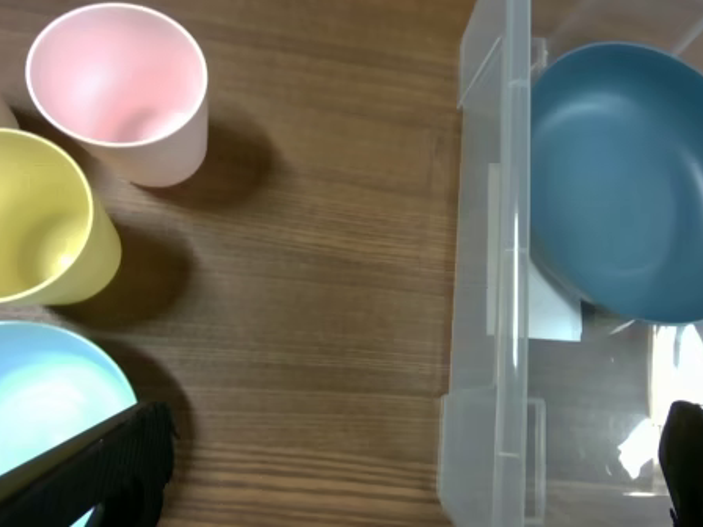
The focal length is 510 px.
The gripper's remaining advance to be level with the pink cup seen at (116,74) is 220 millimeters.
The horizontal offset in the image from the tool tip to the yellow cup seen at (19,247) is 219 millimeters to the left.
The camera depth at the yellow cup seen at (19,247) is 276 millimeters.
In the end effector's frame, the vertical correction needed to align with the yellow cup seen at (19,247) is 50 millimeters down.
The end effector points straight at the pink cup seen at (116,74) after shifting 167 millimeters to the left and 35 millimeters up.
